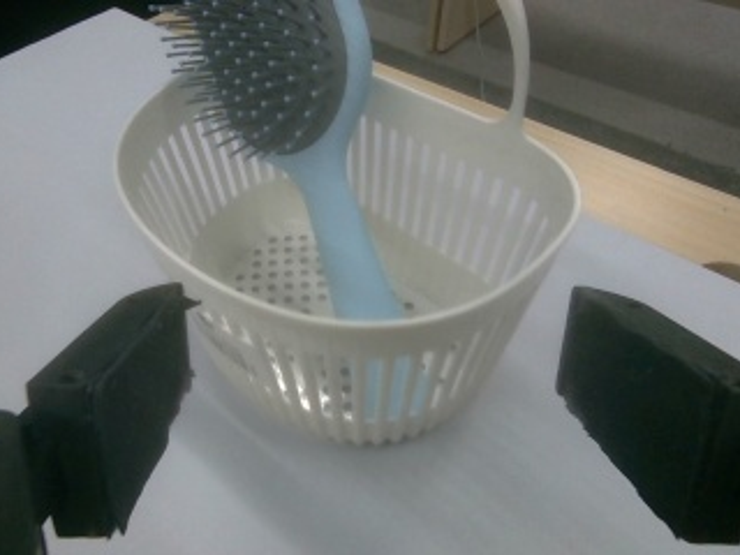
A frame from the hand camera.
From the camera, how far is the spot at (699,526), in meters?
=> 0.073 meters.
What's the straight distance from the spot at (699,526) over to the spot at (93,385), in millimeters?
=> 84 millimeters.
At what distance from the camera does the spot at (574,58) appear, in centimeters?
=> 176.0 centimeters.
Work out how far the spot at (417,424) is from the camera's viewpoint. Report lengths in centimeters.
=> 19.9 centimeters.
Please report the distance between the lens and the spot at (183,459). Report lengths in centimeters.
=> 20.6 centimeters.
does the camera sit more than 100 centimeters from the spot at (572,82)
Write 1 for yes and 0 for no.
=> 1
